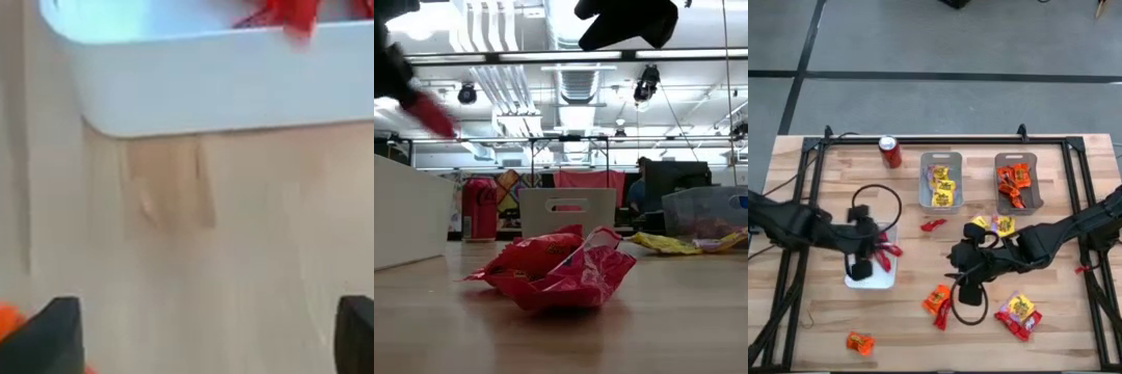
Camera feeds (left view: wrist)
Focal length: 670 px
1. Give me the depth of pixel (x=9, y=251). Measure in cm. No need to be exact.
It's 31 cm away.
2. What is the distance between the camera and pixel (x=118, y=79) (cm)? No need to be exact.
28 cm, roughly.
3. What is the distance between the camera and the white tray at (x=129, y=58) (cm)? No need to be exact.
It's 27 cm away.
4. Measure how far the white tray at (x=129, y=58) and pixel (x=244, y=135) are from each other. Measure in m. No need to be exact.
About 0.09 m, straight-line.
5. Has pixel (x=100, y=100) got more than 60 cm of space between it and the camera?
no
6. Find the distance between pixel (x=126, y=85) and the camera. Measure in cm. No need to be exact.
It's about 29 cm away.
